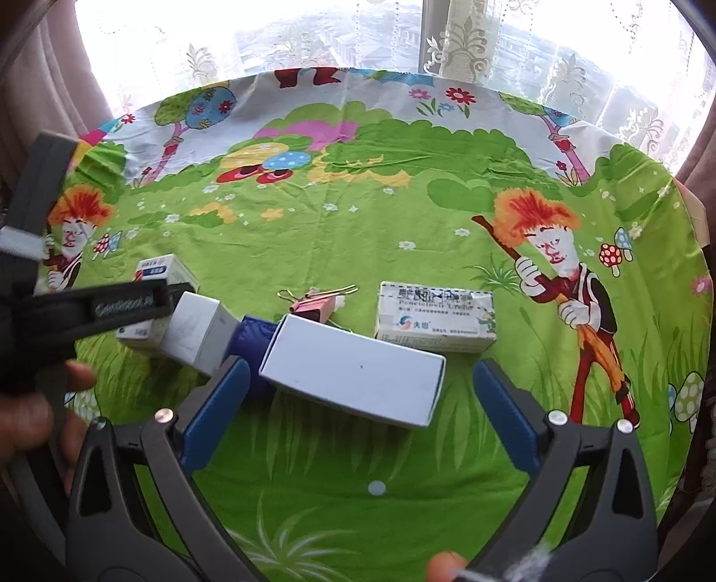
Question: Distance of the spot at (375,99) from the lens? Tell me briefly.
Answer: The camera is 32.1 cm from the spot at (375,99).

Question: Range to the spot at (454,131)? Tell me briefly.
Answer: Roughly 29.9 cm from the viewpoint.

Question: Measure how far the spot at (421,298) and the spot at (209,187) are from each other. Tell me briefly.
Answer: About 26.0 cm.

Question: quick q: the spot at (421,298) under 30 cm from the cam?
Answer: Yes.

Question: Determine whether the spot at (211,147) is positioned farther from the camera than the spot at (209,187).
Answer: Yes.

